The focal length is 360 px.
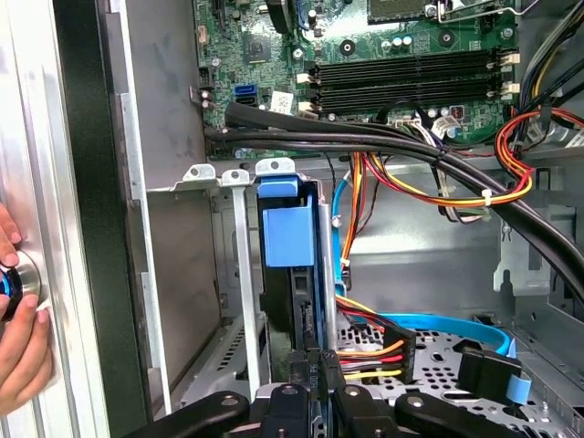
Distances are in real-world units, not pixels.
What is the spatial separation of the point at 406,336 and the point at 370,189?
0.163 meters

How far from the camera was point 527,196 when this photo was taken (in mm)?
266

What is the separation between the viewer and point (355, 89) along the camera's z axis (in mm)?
278

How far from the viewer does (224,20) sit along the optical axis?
28.5cm

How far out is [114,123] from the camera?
14.7 cm

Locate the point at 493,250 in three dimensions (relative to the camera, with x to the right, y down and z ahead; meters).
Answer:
(0.170, 0.023, 0.303)

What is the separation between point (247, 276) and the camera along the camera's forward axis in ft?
0.549

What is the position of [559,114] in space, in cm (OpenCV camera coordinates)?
(17.5, -7.1, 23.3)

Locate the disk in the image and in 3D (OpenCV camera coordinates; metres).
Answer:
(290, 265), at (-0.001, 0.019, 0.160)

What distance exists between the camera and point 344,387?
117mm

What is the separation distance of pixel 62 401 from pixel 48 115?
0.283 m

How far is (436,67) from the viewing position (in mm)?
272

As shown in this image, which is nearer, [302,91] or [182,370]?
[182,370]

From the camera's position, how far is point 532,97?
0.261 m

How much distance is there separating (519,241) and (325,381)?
7.49 inches

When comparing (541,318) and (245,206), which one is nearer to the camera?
(245,206)

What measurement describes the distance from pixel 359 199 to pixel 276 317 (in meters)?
0.107

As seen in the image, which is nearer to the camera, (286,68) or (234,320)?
(286,68)
